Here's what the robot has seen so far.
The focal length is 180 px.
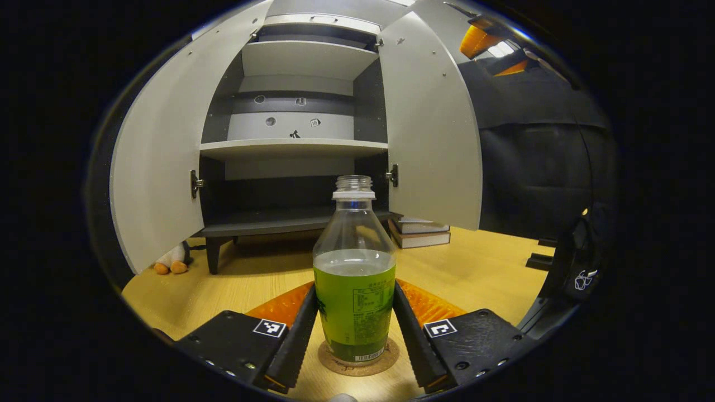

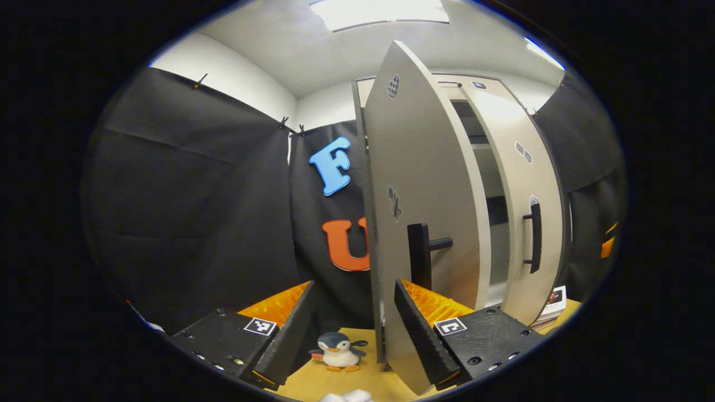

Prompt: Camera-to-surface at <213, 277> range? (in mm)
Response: 486

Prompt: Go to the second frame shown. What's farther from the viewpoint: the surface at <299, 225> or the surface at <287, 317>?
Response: surface at <299, 225>

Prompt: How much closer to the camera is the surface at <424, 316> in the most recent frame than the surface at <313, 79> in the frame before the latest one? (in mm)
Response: 511

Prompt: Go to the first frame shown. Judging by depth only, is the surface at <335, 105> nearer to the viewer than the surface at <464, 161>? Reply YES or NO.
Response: NO

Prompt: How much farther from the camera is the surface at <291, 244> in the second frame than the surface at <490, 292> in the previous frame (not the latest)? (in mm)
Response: 725

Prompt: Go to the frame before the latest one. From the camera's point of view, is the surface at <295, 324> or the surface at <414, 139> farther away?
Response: surface at <414, 139>

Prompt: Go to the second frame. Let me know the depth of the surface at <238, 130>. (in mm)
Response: 697

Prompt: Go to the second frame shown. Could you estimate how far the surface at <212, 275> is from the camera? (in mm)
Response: 486

